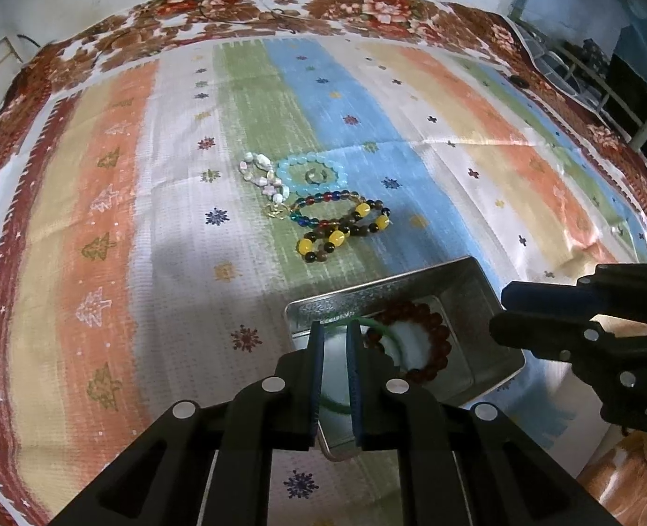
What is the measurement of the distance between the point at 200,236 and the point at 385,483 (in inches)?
10.08

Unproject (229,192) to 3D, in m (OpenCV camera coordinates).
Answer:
(-0.094, -0.071, 0.274)

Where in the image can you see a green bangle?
[388,334]

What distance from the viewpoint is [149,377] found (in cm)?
17.6

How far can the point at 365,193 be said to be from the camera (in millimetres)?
296

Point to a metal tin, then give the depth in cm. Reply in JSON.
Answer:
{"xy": [480, 289], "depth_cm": 18.7}

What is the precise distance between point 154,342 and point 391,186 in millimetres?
278

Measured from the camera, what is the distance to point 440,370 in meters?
0.209

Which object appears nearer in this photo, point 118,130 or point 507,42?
point 118,130

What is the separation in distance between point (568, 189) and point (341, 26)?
683mm

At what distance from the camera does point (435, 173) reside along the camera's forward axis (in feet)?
1.071

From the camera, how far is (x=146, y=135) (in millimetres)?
300

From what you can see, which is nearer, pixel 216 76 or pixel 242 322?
pixel 242 322

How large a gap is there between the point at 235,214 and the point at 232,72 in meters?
0.314

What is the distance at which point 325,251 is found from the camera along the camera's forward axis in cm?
24.9

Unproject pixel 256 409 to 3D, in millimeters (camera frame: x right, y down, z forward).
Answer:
(-18, 39, 68)

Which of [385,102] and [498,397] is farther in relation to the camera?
[385,102]

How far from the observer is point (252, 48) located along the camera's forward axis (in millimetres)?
452

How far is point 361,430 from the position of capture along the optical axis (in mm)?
66
